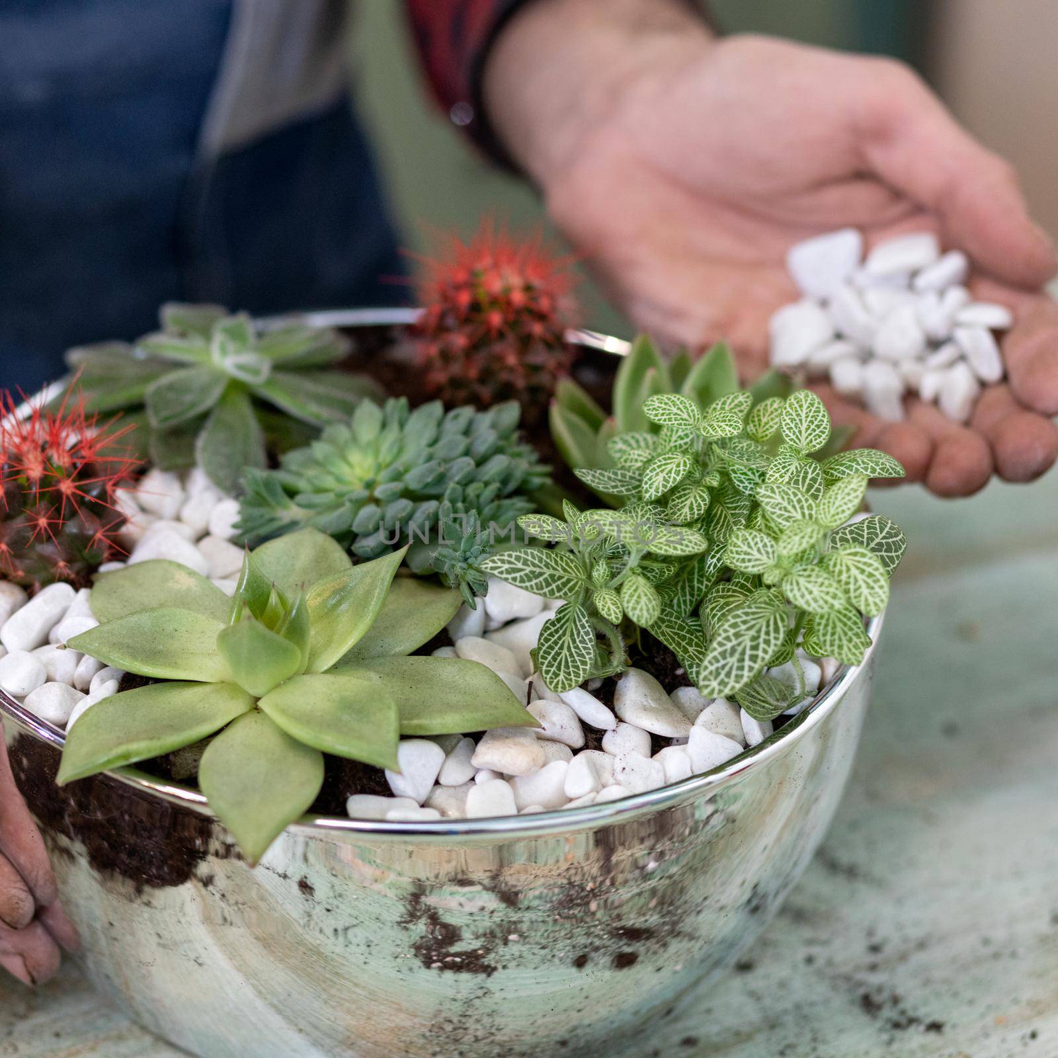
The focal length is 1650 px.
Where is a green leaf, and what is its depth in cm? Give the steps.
Pixel: (147, 724)
Endpoints: (63, 754), (244, 692)
Size in pixels = √((244 - 63)² + (754 - 692)²) = 191 px
Physical size ≈ 4.3 cm
Depth = focal length × physical size / size in pixels = 1650 × 4.3 / 191 = 37.1 cm
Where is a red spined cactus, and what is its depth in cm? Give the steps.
Pixel: (496, 322)
Endpoints: (490, 405), (500, 233)
Size in pixels = √((500 - 490)² + (405 - 233)²) = 172 px
Physical size ≈ 5.3 cm
Depth = focal length × physical size / size in pixels = 1650 × 5.3 / 172 = 50.8 cm
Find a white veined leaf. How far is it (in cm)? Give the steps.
Pixel: (539, 571)
Endpoints: (483, 560), (590, 584)
Size in pixels = √((590 - 483)² + (584 - 560)²) = 110 px
Physical size ≈ 2.6 cm
Depth = focal length × physical size / size in pixels = 1650 × 2.6 / 110 = 39.0 cm
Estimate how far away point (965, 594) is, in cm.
58.8
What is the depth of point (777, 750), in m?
0.377
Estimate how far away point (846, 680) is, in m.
0.396
